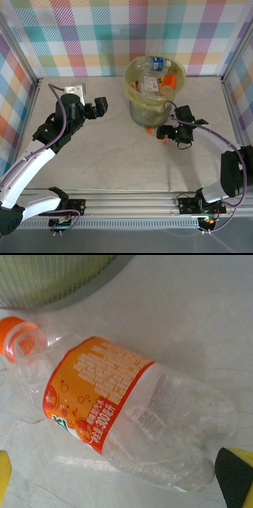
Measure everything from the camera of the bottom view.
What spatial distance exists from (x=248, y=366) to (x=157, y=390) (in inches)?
2.74

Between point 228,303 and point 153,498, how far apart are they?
5.58 inches

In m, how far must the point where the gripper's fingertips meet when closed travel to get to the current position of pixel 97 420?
0.019

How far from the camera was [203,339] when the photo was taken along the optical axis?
0.135 m

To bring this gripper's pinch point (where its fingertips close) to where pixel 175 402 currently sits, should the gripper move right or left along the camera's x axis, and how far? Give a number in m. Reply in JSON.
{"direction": "right", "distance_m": 0.028}

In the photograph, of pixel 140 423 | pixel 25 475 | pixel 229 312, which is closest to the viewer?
pixel 140 423

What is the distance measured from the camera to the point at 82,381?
9.9 cm

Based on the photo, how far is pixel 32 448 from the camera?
0.573 feet

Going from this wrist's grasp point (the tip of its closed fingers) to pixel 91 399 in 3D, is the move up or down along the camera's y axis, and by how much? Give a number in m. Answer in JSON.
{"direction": "up", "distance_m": 0.027}

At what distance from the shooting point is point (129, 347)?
0.479 ft

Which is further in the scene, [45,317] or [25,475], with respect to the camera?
[25,475]

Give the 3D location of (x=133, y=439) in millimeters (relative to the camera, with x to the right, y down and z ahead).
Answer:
(3, 26, 92)

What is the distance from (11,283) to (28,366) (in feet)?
0.143

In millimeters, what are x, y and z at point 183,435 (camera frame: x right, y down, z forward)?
(24, 23, 91)

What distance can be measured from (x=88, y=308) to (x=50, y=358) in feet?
0.192

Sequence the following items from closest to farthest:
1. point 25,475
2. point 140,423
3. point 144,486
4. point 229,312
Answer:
point 140,423 < point 229,312 < point 144,486 < point 25,475

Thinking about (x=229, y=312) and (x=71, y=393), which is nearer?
(x=71, y=393)

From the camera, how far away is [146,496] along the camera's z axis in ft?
0.507

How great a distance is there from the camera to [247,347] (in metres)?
0.130

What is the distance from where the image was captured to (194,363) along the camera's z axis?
13.7cm

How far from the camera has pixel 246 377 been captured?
0.432 feet

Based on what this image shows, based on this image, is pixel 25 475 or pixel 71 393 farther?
pixel 25 475

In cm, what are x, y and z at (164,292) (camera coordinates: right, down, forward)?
(2.4, -5.8, 13.7)

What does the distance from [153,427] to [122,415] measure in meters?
0.015

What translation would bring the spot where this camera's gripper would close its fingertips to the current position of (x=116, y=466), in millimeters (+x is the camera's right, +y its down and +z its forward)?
(1, 4, 4)

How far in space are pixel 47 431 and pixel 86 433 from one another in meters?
0.088

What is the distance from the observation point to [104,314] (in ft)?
0.484
